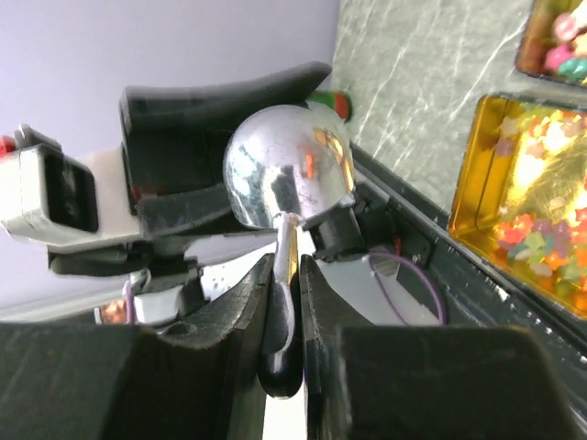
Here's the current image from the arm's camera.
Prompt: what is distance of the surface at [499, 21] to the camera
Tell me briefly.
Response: Roughly 382 mm from the viewpoint.

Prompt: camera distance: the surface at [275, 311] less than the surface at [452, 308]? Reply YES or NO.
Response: YES

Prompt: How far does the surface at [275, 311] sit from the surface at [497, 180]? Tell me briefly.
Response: It comes to 390 mm.

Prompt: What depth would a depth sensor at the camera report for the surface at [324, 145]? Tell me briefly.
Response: I'd say 148 mm.

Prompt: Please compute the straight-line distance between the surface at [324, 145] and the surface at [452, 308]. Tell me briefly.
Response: Somewhere around 451 mm.

